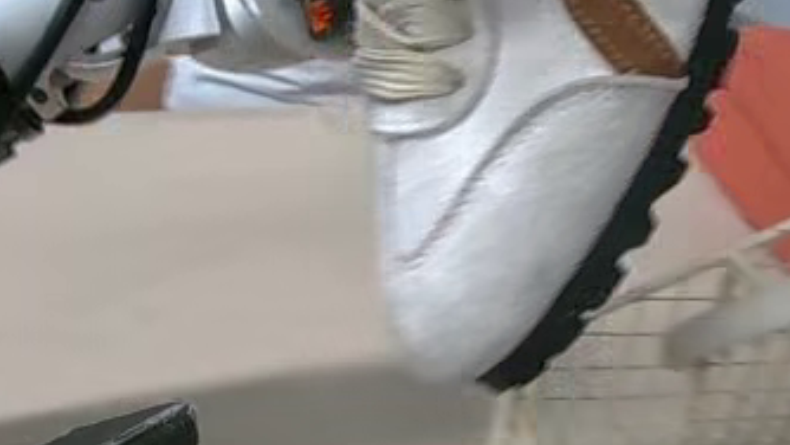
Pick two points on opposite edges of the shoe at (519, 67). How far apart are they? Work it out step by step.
True size ≈ 7.0 cm
Edge pixels: (357, 61), (718, 76)
Size in pixels = sqrt((718 - 357)^2 + (76 - 61)^2) = 361 px
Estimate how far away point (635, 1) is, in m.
0.162
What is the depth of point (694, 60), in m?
0.166
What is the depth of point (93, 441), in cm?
8.2
